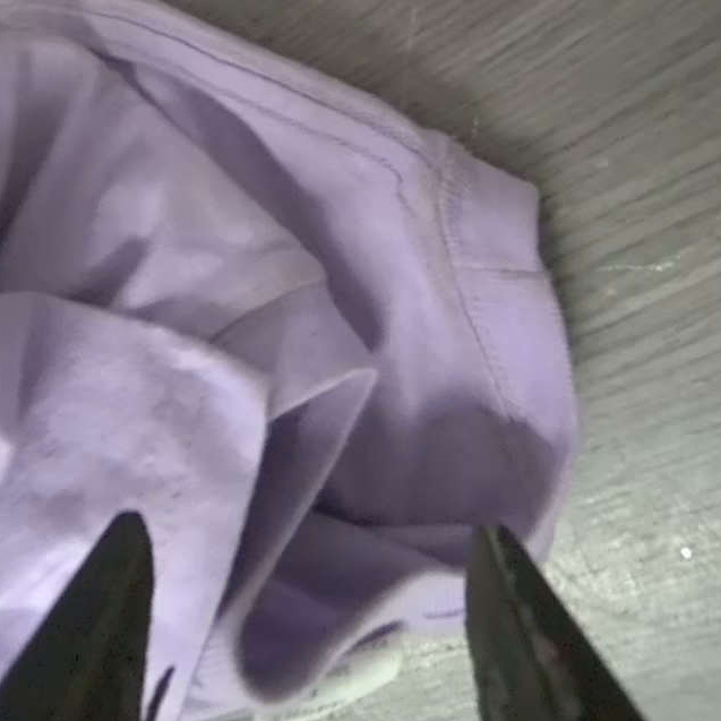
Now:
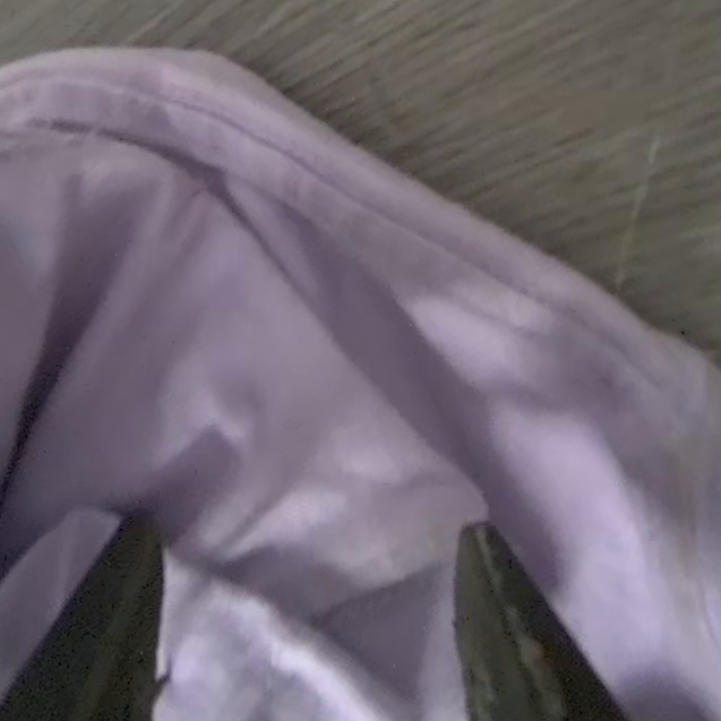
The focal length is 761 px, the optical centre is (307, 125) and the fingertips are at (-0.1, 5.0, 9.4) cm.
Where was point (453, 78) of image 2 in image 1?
out of view
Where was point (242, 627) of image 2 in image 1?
[152, 346]
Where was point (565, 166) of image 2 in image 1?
[364, 34]
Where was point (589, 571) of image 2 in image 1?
[399, 311]
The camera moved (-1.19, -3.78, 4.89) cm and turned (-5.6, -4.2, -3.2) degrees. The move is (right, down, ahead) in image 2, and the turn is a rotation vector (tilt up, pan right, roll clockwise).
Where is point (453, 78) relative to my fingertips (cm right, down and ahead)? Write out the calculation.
Match in image 1: out of view, so can't triangulate
Depth ≈ 11.4 cm
Right of the camera = (x - centre x) × depth / focal length = (453 - 307) × 11.4 / 761 = 2.2 cm
Down from the camera = (y - centre y) × depth / focal length = (78 - 125) × 11.4 / 761 = -0.7 cm
From the fingertips = (right, down, depth) - fingertips = (2.2, -0.7, 11.4) - (-0.1, 5.0, 9.4) = (2.3, -5.7, 2.0) cm
Would closing now pinch that exact spot? no
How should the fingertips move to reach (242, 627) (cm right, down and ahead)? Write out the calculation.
Match in image 1: (152, 346)
Lens distortion: small
With the camera's turn undone = (152, 346) rotated by (5.6, 4.2, 3.2) degrees = (203, 258)
Disparity in y = 258 - 627 = -369 px
Pixels from centre = 258 - 125 = 133 px
Depth = (focal length × move down - pixels from centre × move ahead) / disparity = (761 × (-3.78) - 133 × 4.89) / (-369) = (-2876.58 - 650.37) / (-369) = -3526.95 / (-369) = 9.6 cm
Right of the camera ≈ -0.8 cm
Down from the camera ≈ 5.9 cm
From the fingertips = (right, down, depth) - fingertips = (-0.8, 5.9, 9.6) - (-0.1, 5.0, 9.4) = (-0.7, 0.9, 0.2) cm
Would closing now pinch that exact spot? yes
